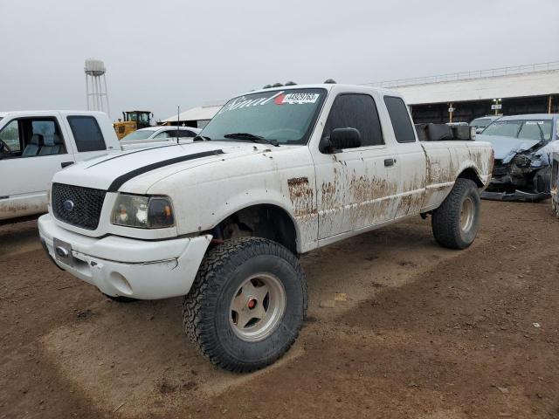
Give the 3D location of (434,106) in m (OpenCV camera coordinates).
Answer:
(14.19, -9.47, 39.97)

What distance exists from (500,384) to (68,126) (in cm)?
639

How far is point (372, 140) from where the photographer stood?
13.8 ft

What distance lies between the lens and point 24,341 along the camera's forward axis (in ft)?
11.5

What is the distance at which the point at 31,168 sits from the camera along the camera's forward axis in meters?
6.13

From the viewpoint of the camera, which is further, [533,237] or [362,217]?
[533,237]

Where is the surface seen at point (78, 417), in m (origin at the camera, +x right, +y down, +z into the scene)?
(-1.18, 1.22, 2.57)

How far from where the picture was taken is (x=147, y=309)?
4039 millimetres

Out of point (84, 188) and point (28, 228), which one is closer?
point (84, 188)

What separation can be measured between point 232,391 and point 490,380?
5.40ft

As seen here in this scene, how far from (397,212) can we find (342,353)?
181 centimetres

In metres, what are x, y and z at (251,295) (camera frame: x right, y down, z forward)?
(-0.20, 0.60, 3.04)

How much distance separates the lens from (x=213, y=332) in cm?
271

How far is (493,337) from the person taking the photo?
337 centimetres

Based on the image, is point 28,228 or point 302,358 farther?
point 28,228

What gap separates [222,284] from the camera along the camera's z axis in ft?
8.95

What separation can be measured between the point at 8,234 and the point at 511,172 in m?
9.53

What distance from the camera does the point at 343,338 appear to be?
3.42 m

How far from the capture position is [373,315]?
12.6 ft

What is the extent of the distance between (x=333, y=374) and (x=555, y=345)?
1.70m

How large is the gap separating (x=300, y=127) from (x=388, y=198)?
1201mm

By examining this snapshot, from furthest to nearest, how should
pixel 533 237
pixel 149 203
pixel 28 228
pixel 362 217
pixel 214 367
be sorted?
pixel 28 228, pixel 533 237, pixel 362 217, pixel 214 367, pixel 149 203

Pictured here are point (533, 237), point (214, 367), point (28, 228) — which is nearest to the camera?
point (214, 367)
